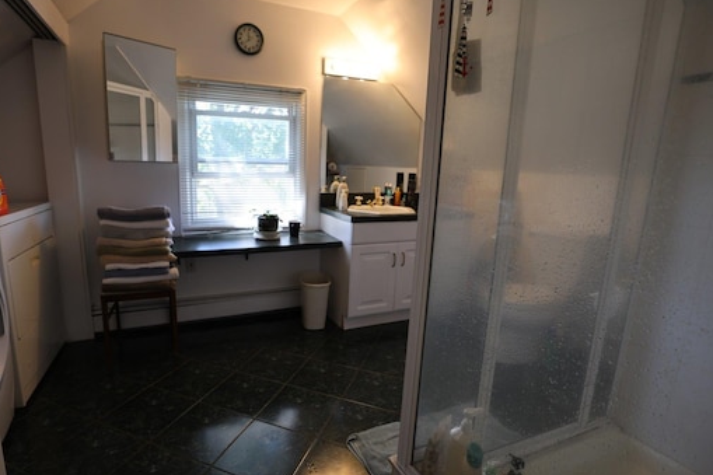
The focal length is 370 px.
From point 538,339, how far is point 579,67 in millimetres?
618

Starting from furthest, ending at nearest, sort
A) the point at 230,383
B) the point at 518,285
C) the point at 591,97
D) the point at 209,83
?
the point at 209,83 > the point at 230,383 > the point at 518,285 > the point at 591,97

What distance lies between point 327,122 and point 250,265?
1.32m

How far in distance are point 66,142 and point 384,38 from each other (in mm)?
2265

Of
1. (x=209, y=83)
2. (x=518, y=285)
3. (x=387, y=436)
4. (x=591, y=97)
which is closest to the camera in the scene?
(x=591, y=97)

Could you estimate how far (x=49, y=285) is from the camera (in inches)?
79.7

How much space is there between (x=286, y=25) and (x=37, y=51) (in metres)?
1.59

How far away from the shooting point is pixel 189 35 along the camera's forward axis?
245cm

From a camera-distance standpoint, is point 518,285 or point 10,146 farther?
point 10,146

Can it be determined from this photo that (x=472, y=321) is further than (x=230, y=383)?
No

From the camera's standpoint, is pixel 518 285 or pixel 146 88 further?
pixel 146 88

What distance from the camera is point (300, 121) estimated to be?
291 centimetres

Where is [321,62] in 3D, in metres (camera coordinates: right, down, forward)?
(-0.29, -1.37, 2.88)

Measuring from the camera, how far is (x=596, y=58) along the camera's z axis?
0.79m

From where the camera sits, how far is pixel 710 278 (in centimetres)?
79

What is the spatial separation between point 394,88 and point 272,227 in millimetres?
1568

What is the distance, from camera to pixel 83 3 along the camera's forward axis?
205 cm

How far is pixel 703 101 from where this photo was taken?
2.37 feet

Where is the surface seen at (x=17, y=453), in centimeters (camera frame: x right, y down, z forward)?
(-143, 91, 140)

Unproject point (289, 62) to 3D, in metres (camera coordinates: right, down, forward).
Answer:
(-0.53, -1.33, 2.78)

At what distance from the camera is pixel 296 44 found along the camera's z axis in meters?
2.78

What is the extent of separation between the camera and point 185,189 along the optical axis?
261 centimetres

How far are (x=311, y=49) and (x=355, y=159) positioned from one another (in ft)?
2.96
